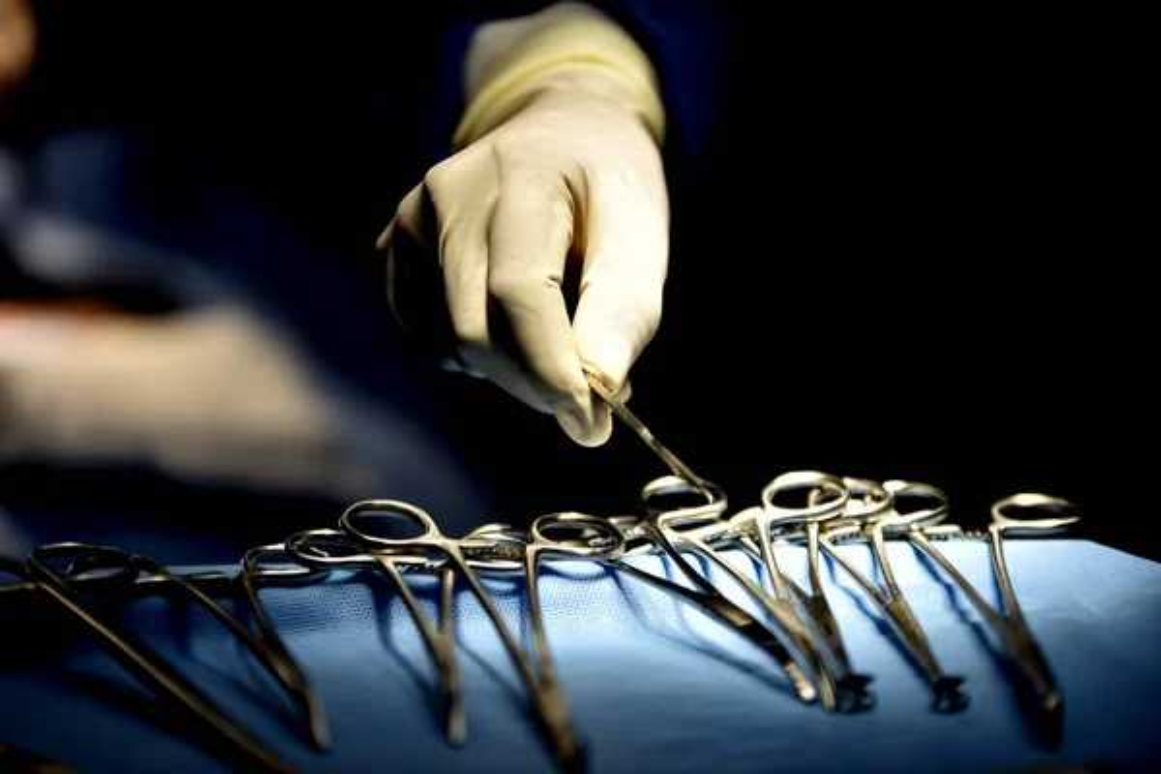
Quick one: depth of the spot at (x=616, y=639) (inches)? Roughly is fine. 20
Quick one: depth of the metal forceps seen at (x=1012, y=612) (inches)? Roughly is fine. 20
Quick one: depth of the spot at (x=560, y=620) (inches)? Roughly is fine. 21
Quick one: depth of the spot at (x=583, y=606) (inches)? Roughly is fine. 21
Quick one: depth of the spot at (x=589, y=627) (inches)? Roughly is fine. 21
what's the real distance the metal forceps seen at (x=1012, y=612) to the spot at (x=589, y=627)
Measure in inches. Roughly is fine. 6
